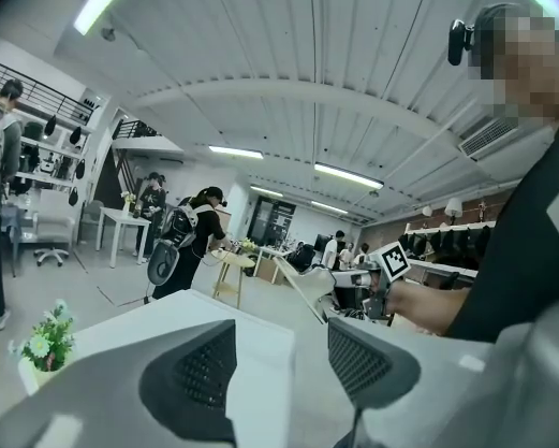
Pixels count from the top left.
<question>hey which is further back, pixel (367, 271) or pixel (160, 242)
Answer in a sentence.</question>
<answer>Between pixel (367, 271) and pixel (160, 242), the object deeper in the scene is pixel (160, 242).</answer>
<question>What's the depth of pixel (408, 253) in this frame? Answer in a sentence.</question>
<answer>Relative to the camera, pixel (408, 253) sits at a depth of 6.4ft.</answer>
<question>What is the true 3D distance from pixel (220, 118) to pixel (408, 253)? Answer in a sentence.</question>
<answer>From pixel (220, 118) to pixel (408, 253) it is 12.4ft.</answer>
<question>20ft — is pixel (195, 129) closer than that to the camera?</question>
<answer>yes</answer>
